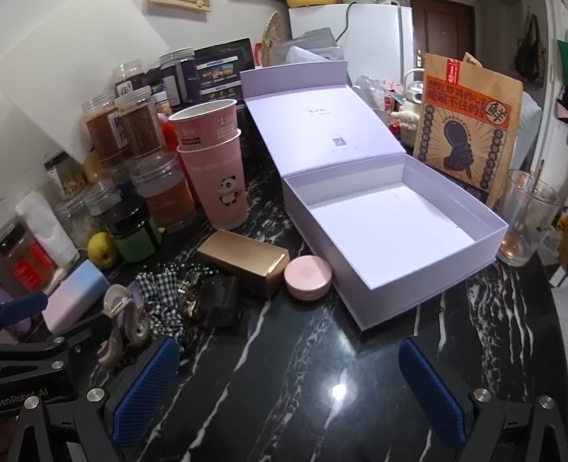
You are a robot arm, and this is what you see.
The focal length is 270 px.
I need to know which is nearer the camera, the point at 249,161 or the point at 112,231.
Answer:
point at 112,231
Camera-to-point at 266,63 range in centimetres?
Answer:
67.0
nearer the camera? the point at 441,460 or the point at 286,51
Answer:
point at 441,460
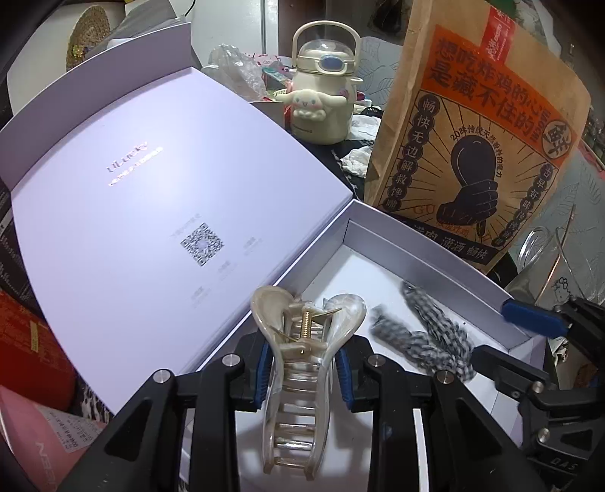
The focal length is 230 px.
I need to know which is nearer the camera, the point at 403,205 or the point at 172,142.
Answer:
point at 172,142
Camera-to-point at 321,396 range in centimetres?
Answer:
7.9
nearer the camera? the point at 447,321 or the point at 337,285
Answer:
point at 447,321
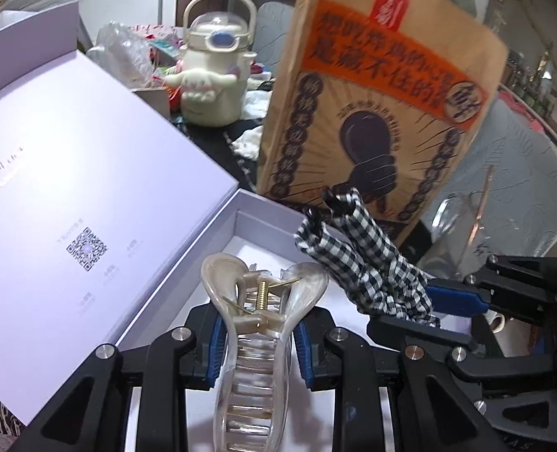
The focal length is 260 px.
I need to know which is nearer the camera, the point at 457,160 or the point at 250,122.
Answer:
point at 457,160
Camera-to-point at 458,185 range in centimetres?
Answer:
60.9
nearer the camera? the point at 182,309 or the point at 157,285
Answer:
point at 157,285
